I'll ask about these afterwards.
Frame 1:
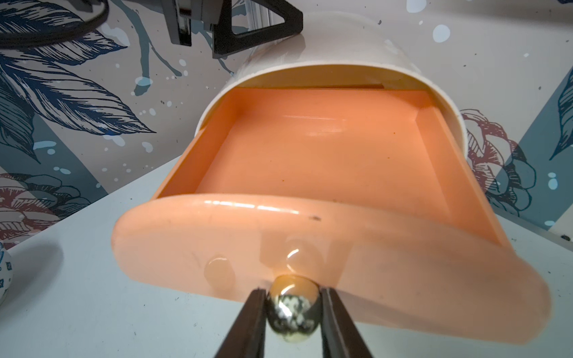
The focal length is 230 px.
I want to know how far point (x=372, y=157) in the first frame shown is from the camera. That's 0.168 m.
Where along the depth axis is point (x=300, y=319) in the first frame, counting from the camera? I'd say 0.083 m.
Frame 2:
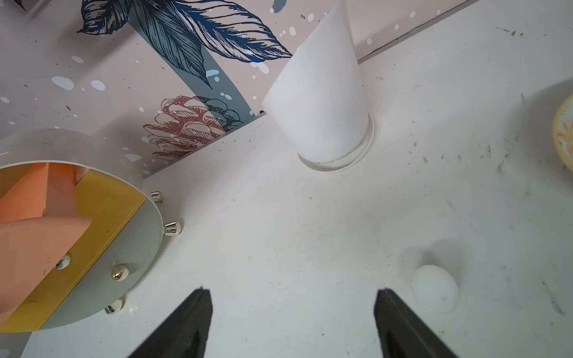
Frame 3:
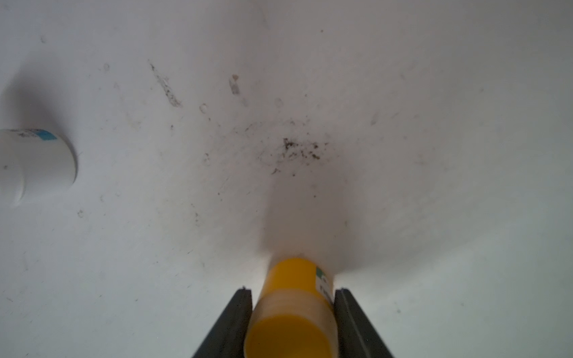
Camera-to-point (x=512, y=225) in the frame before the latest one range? 0.204 m from the camera.
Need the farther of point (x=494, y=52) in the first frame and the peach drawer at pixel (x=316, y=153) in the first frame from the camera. Point (x=494, y=52) in the first frame is the more distant one.
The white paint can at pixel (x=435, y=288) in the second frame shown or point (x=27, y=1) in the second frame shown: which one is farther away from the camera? That's point (x=27, y=1) in the second frame shown.
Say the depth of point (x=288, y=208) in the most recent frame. I'd estimate 0.106 m.
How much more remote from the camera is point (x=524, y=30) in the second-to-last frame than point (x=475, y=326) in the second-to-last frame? 0.090 m farther.
